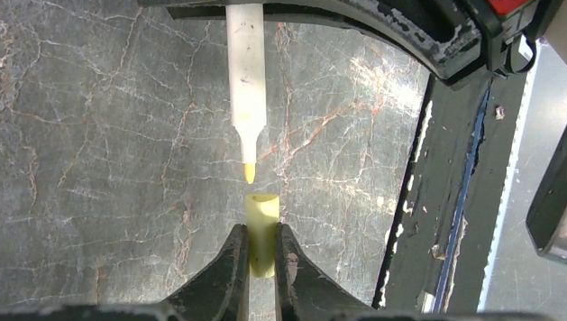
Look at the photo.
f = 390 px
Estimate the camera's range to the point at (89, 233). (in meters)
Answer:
That's 0.159 m.
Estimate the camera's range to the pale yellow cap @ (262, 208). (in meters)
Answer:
That's 0.139 m.
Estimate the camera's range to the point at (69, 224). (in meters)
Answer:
That's 0.154 m.
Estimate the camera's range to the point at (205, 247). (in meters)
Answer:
That's 0.188 m.
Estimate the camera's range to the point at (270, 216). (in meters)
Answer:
That's 0.140 m.
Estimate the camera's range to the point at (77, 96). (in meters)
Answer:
That's 0.156 m.
